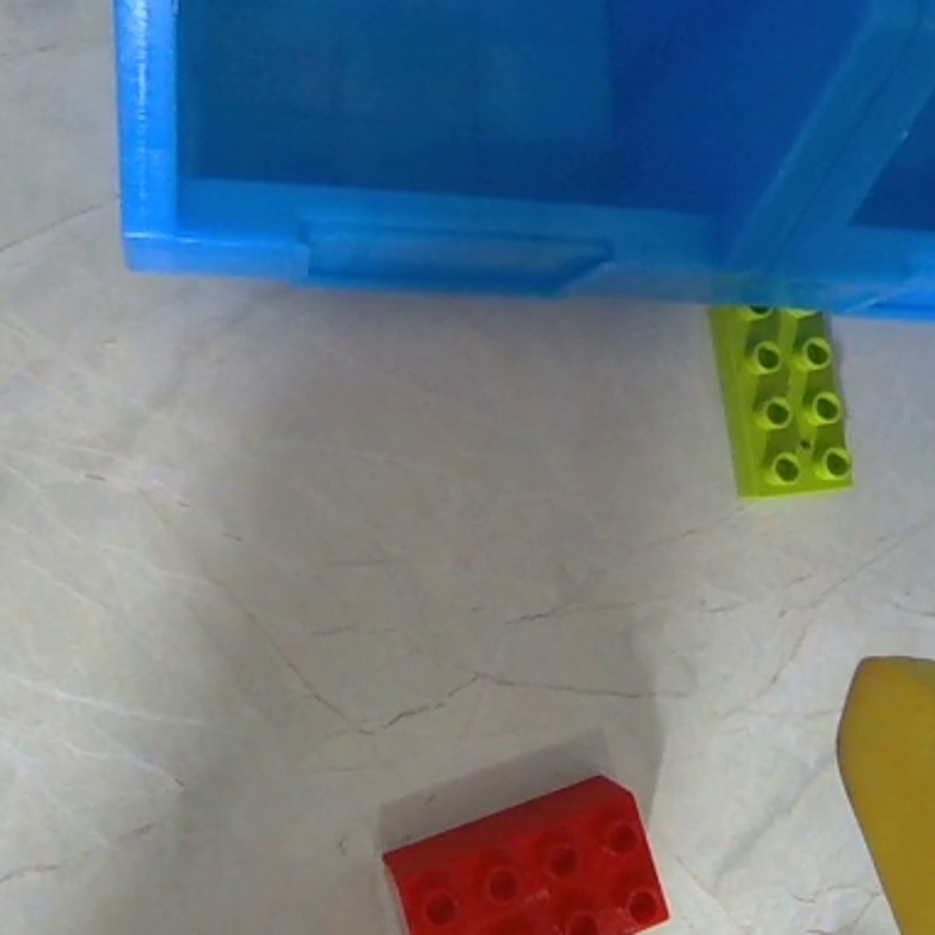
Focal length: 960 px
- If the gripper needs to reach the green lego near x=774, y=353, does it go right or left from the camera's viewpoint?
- Right.
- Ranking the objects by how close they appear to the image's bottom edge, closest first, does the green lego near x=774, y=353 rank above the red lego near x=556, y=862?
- No.
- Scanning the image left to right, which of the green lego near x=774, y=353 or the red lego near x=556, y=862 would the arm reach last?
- The green lego.
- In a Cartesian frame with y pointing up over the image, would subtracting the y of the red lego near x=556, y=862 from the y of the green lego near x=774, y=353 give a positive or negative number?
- Positive.
